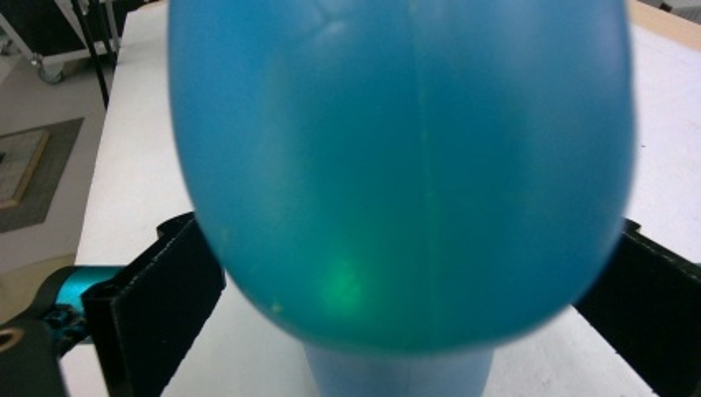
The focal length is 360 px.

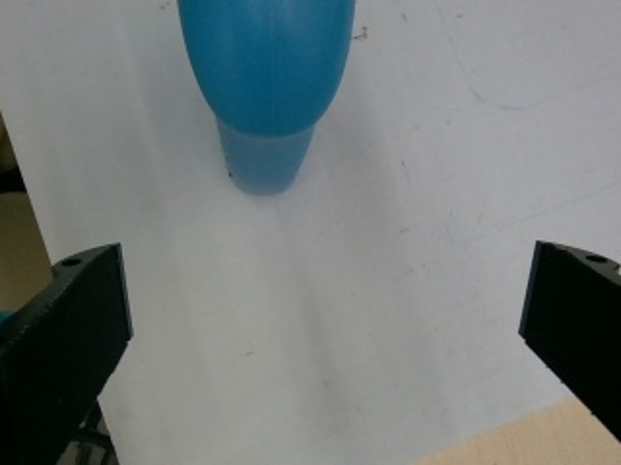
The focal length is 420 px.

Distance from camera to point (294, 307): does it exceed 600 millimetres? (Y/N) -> N
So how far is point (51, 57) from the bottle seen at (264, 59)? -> approx. 226 millimetres
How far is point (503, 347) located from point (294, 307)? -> approx. 145 millimetres
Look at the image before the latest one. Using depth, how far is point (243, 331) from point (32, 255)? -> approx. 1324 millimetres
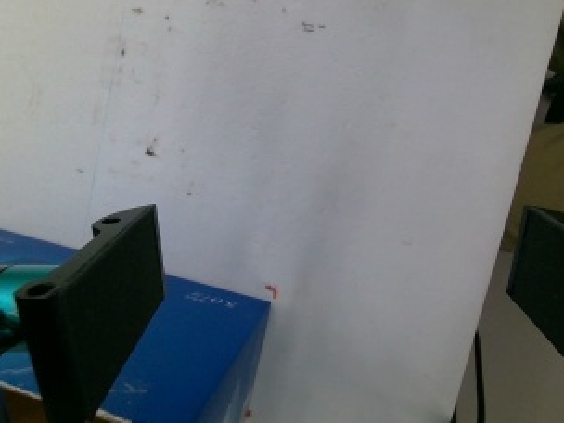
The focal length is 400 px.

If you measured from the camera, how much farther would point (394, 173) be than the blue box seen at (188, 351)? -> approx. 77 millimetres
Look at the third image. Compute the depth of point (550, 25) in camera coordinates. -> approx. 255 millimetres
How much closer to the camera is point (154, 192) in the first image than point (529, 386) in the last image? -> 502 millimetres
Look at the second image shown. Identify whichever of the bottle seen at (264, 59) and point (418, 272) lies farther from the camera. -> point (418, 272)
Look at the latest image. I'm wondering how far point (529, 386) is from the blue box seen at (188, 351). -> approx. 811 millimetres
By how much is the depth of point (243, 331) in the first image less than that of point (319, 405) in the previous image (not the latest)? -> 99 millimetres
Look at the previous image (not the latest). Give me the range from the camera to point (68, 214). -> approx. 259 millimetres
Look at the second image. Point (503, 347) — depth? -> approx. 294 millimetres
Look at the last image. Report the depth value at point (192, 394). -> approx. 163 millimetres
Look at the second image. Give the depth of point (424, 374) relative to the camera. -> approx. 287 millimetres
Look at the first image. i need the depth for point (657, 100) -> approx. 267 millimetres
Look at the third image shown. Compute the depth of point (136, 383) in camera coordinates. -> approx. 163 millimetres
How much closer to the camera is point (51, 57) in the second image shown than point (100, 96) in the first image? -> 1486 millimetres
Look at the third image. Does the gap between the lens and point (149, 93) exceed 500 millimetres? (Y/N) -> N
